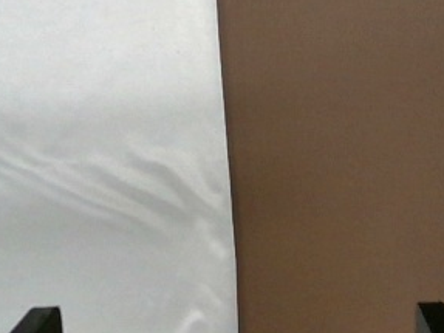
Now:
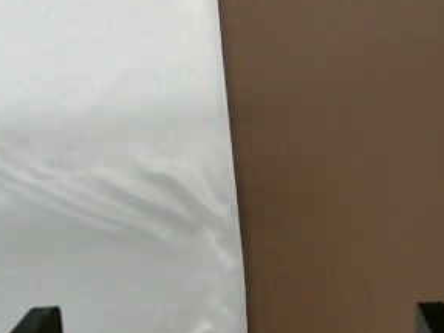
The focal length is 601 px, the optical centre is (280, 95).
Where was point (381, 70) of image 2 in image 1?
[377, 65]
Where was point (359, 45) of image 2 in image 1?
[356, 40]
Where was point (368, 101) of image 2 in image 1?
[364, 96]
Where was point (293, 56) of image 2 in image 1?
[290, 49]
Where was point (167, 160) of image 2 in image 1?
[162, 149]
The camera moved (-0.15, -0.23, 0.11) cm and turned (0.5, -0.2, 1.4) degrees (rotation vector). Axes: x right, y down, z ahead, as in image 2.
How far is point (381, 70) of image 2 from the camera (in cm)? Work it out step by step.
Same point in image 1: (377, 65)
Lens distortion: small
Without the rotation = (377, 65) rotated by (-0.5, 0.2, -1.4) degrees = (378, 68)
Disparity in x = 378 - 381 = -3 px, too small to triangulate
Estimated depth ≈ 58.0 cm
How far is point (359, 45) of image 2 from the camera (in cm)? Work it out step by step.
Same point in image 1: (356, 40)
Lens distortion: small
Without the rotation = (356, 40) rotated by (-0.5, 0.2, -1.4) degrees = (357, 43)
Disparity in x = 357 - 359 = -2 px, too small to triangulate
Estimated depth ≈ 57.7 cm
